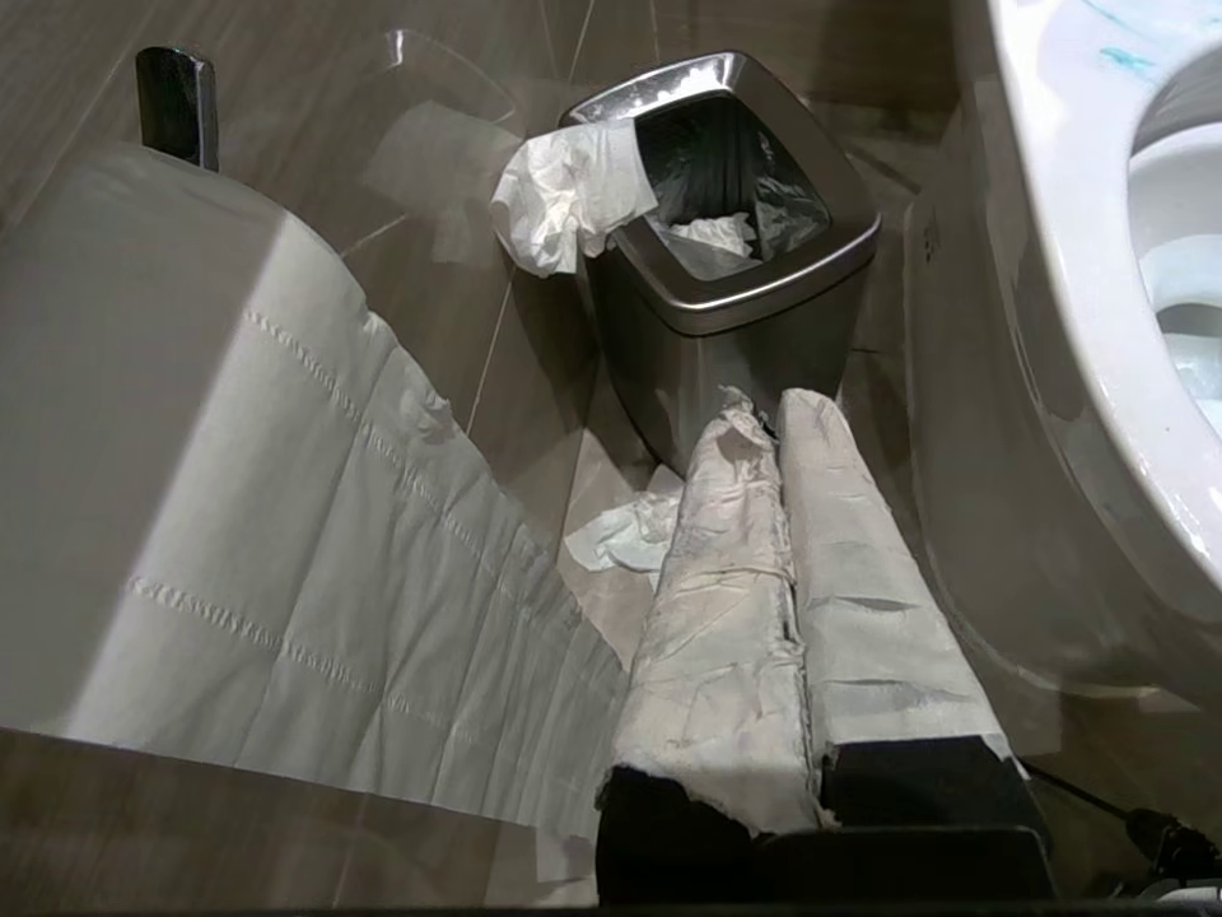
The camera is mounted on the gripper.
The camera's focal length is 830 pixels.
Prompt: how far away is the tissue at column 574, row 189 from the camera in this shot
Use centimetres.
Response: 55.6

Prompt: how far away is the square steel waste bin from the camera in this shot
Use centimetres.
Response: 55.3

Prompt: How wide should I open the fingers to get around the tissue at column 574, row 189 in centimetres?
Response: 10.3

